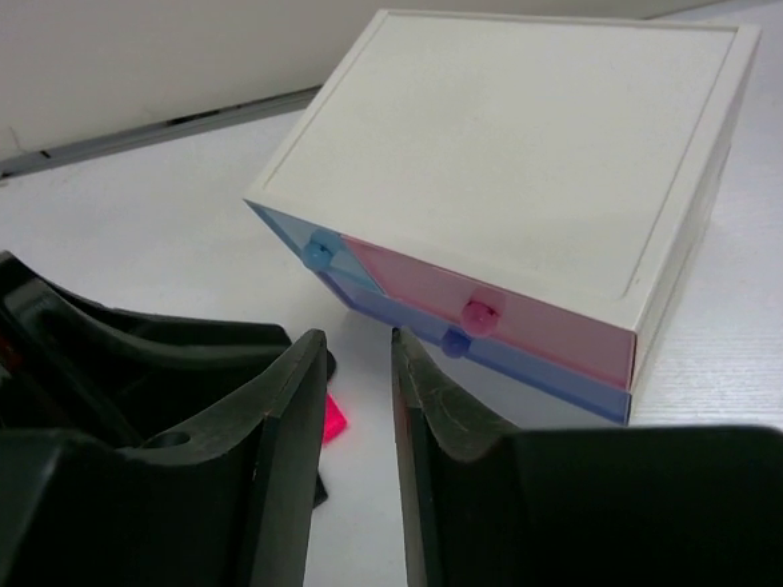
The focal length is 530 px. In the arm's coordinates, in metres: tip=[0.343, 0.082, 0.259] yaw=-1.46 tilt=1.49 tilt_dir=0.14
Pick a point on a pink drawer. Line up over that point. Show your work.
Pink drawer: at (598, 350)
Where the gripper would land: (437, 424)
Gap right in the image ≈ 0.068 m
Gap up in the image ≈ 0.039 m
Image right, in the arm's axes = (cos(yaw), sin(yaw)) = (cos(-1.46), sin(-1.46)) = (0.111, -0.994)
Image up, in the arm's axes = (-sin(yaw), cos(yaw)) = (0.994, 0.111)
Move = gap right × image right + gap up × image up = 0.068 × (0.111, -0.994) + 0.039 × (0.994, 0.111) = (0.046, -0.063) m
New position = tip + move = (0.343, 0.082) + (0.046, -0.063) = (0.389, 0.019) m
Distance to move = √(0.046² + (-0.063)²) = 0.078 m
Already lined up (within 0.02 m)? 0.078 ≥ 0.02, so no
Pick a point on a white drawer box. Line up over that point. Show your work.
White drawer box: at (506, 174)
Where the gripper would land: (437, 424)
Gap right in the image ≈ 0.045 m
Gap up in the image ≈ 0.118 m
Image right, in the arm's axes = (cos(yaw), sin(yaw)) = (cos(-1.46), sin(-1.46)) = (0.111, -0.994)
Image up, in the arm's axes = (-sin(yaw), cos(yaw)) = (0.994, 0.111)
Move = gap right × image right + gap up × image up = 0.045 × (0.111, -0.994) + 0.118 × (0.994, 0.111) = (0.122, -0.032) m
New position = tip + move = (0.343, 0.082) + (0.122, -0.032) = (0.465, 0.050) m
Distance to move = √(0.122² + (-0.032)²) = 0.126 m
Already lined up (within 0.02 m)? 0.126 ≥ 0.02, so no
